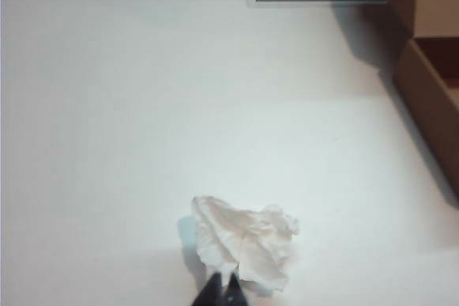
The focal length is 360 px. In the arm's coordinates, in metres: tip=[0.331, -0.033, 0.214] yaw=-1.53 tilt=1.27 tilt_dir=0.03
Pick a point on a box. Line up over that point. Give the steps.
Box: pixel (435, 111)
Going straight down, the gripper lands: below the image
Gap right in the image ≈ 0.191 m
Gap up in the image ≈ 0.239 m
Image right, in the arm's axes = (cos(yaw), sin(yaw)) = (cos(-1.53), sin(-1.53)) = (0.041, -0.999)
Image up, in the arm's axes = (-sin(yaw), cos(yaw)) = (0.999, 0.041)
Move = gap right × image right + gap up × image up = 0.191 × (0.041, -0.999) + 0.239 × (0.999, 0.041) = (0.247, -0.181) m
Target = tip + move = (0.331, -0.033) + (0.247, -0.181) = (0.578, -0.214) m
Length of the move = √(0.247² + (-0.181)²) = 0.306 m
Lined up to begin with (within 0.02 m)? 0.306 ≥ 0.02, so no
